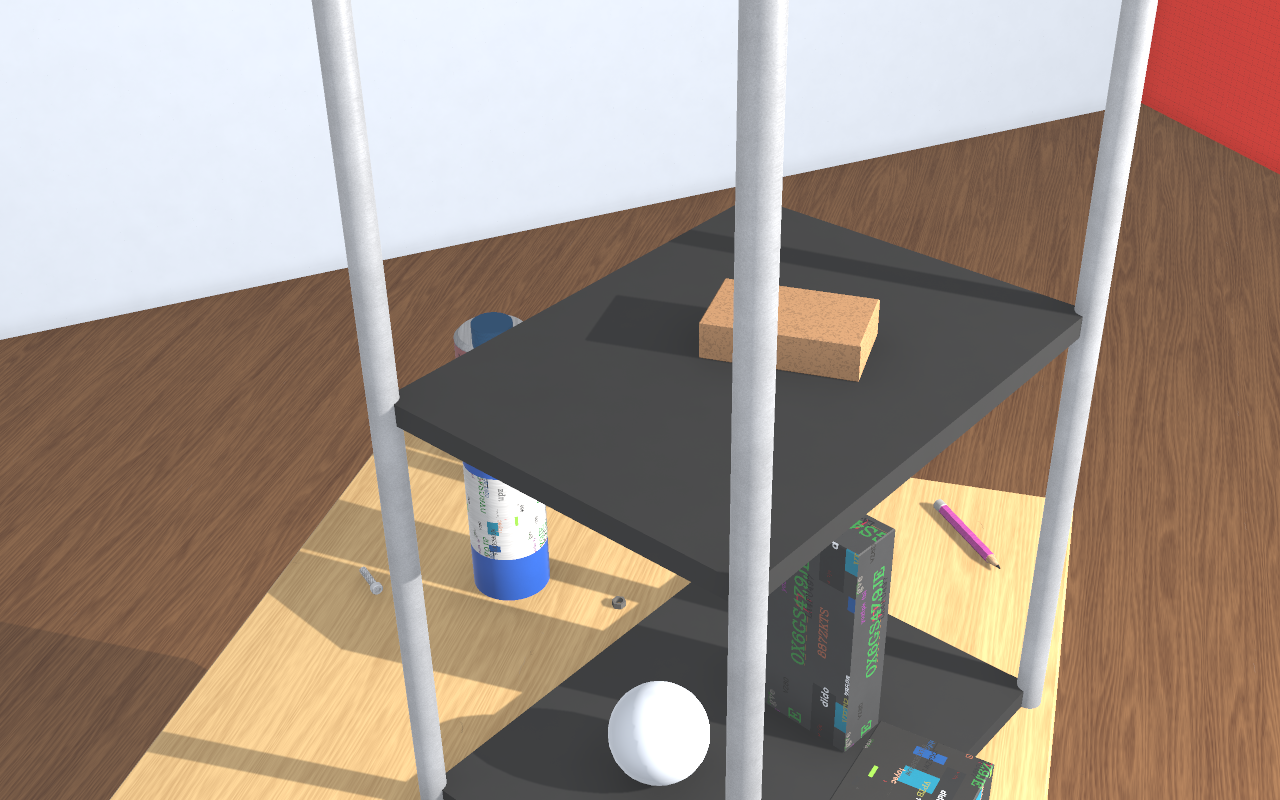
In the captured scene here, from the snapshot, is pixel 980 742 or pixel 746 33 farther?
pixel 980 742

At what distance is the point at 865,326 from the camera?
0.859 metres

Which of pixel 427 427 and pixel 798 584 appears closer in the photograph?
pixel 427 427

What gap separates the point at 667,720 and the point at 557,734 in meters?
0.109

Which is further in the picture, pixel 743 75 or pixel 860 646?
pixel 860 646

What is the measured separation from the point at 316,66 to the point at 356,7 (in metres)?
0.149

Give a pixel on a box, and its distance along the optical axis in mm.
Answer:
[803, 331], 855 mm

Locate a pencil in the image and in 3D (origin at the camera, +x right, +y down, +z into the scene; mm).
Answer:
(965, 532), at (262, 107, 1238)

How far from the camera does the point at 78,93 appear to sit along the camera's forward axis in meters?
3.054

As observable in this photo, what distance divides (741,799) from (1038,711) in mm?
385

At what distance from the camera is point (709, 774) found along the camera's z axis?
101.5cm

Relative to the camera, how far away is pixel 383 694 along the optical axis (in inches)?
43.50

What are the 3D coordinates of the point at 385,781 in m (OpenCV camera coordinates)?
(-0.171, 0.257, 1.034)

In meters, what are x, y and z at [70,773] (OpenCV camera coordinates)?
(-0.813, 0.533, 2.193)

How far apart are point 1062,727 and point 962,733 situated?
1.280 m

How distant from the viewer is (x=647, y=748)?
969 mm

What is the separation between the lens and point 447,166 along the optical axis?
3462 millimetres

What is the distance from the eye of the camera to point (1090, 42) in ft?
13.263

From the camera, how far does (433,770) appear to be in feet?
3.263
